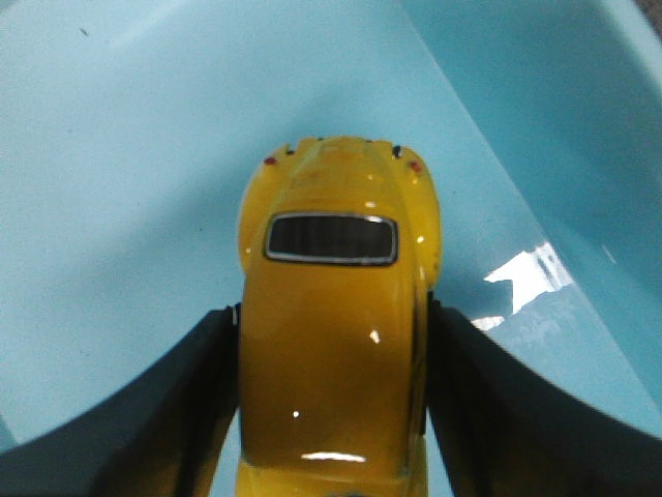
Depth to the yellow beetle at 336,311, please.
0.10 meters

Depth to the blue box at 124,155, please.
0.20 meters

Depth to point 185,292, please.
0.20 meters

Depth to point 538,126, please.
0.15 meters

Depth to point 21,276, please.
0.21 meters

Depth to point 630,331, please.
0.17 meters

